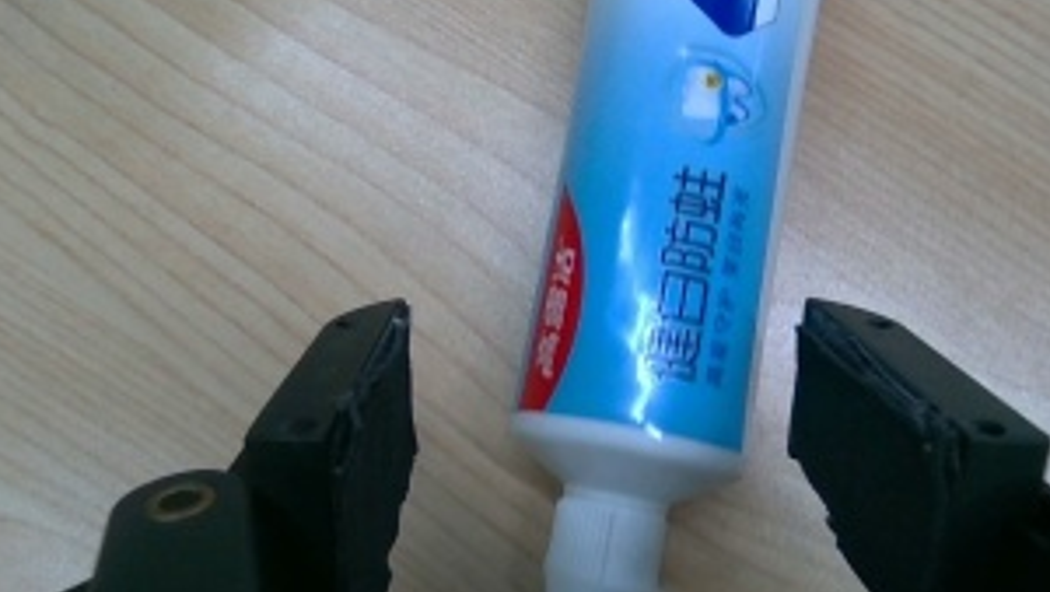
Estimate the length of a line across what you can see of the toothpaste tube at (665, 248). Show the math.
Physical span ≈ 3.5 cm
Edge pixels: (552, 229), (772, 267)
Span in the image = √((772 − 552)² + (267 − 229)²) = 223 px
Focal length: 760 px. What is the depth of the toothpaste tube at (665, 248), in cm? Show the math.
Depth = focal length × physical span / span in the image = 760 × 3.5 / 223 = 11.9 cm
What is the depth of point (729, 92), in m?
0.118
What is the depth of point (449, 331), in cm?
14.9
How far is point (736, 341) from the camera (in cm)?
11.2
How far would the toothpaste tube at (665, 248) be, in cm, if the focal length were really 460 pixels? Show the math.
Depth = focal length × physical span / span in the image = 460 × 3.5 / 223 = 7.2 cm
